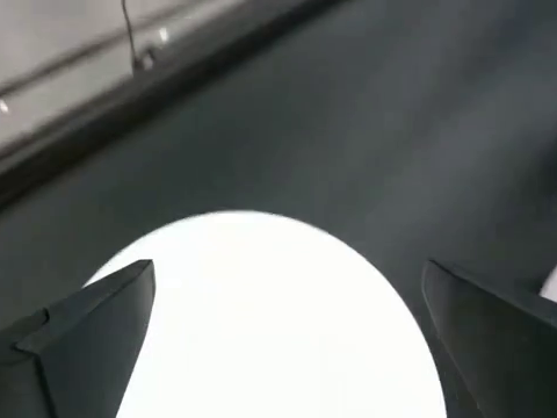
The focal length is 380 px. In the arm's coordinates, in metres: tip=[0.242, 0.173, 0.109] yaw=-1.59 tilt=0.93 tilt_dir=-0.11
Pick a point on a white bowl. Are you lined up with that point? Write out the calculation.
White bowl: pixel (254, 314)
Spot straight below the gripper: (250, 366)
Error right in the picture: about -0.002 m
Error up in the picture: about 0.017 m
Picture right, in the arm's axes = (cos(yaw), sin(yaw)) = (cos(-1.59), sin(-1.59)) = (-0.019, -1.000)
Picture up, in the arm's axes = (-sin(yaw), cos(yaw)) = (1.000, -0.019)
Move = error right * picture right + error up * picture up = -0.002 * (-0.019, -1.000) + 0.017 * (1.000, -0.019) = (0.017, 0.002) m
Target = tip + move = (0.242, 0.173) + (0.017, 0.002) = (0.259, 0.175) m
Length of the move = sqrt(0.017^2 + 0.002^2) = 0.017 m
Lined up (within 0.02 m)? 0.017 < 0.02, so yes
